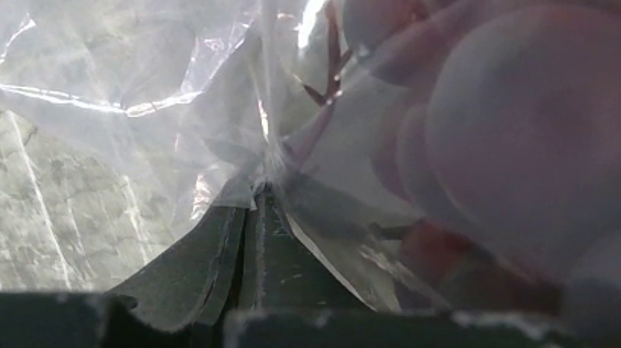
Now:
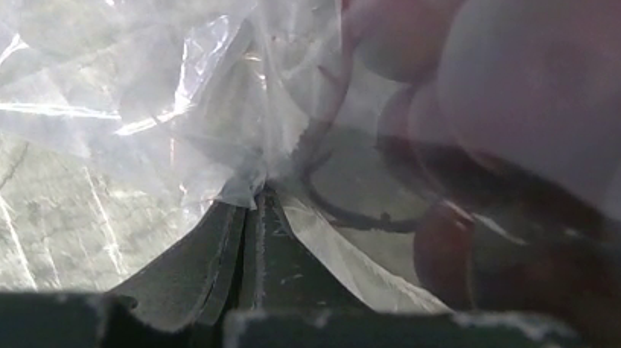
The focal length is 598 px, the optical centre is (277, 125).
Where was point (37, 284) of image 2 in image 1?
[60, 250]
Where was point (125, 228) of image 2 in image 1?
[146, 192]
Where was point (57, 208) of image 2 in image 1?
[79, 168]
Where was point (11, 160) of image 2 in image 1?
[35, 114]
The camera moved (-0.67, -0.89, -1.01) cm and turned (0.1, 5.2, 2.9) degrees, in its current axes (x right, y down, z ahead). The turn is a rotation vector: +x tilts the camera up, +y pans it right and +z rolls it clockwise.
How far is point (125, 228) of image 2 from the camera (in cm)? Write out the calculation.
Same point in image 1: (146, 192)
Lens distortion: small
Without the rotation = (146, 192) rotated by (-0.1, -5.2, -2.9) degrees = (92, 203)
Disparity in x = 92 - 125 = -33 px
Pixels from centre = 92 - 277 = -185 px
Depth = (focal length * move right - pixels from centre * move ahead) / disparity = (598 * (-0.67) - (-185) * (-1.01)) / (-33) = (-400.66 - 186.85) / (-33) = -587.51 / (-33) = 17.8 cm
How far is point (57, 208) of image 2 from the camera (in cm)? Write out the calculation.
Same point in image 1: (79, 168)
Lens distortion: small
Without the rotation = (79, 168) rotated by (-0.1, -5.2, -2.9) degrees = (19, 182)
Disparity in x = 19 - 57 = -38 px
Pixels from centre = 19 - 277 = -258 px
Depth = (focal length * move right - pixels from centre * move ahead) / disparity = (598 * (-0.67) - (-258) * (-1.01)) / (-38) = (-400.66 - 260.58) / (-38) = -661.24 / (-38) = 17.4 cm
